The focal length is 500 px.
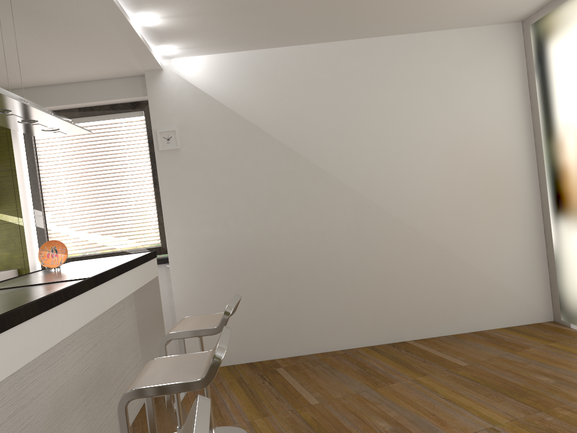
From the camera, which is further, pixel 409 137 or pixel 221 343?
pixel 409 137

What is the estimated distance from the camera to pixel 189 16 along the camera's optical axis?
348 centimetres

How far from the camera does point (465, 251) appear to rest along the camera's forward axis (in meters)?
4.56

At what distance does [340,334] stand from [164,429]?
1804 mm

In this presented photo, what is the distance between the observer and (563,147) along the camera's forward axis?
412 centimetres

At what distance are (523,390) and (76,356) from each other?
107 inches

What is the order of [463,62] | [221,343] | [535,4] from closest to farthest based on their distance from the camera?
1. [221,343]
2. [535,4]
3. [463,62]

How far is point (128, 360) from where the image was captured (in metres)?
3.54

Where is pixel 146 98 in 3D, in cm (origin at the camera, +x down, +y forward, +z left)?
(-108, 456, 130)

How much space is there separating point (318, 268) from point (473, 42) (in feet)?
8.13

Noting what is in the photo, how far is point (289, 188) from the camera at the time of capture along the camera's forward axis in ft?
14.6

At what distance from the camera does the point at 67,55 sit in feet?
12.2

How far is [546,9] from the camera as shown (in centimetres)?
415

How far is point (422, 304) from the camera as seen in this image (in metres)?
4.54

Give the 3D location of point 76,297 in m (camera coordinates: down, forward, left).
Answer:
(0.36, 2.21, 0.94)

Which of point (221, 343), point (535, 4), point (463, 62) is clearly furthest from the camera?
point (463, 62)

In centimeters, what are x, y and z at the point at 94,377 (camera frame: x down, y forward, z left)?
(92, 287, 111)

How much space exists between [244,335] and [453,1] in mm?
3235

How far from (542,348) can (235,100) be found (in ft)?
10.6

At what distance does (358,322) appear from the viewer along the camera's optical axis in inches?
178

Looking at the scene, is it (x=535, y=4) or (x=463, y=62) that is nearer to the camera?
(x=535, y=4)

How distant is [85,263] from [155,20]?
5.80 ft

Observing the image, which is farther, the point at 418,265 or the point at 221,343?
the point at 418,265
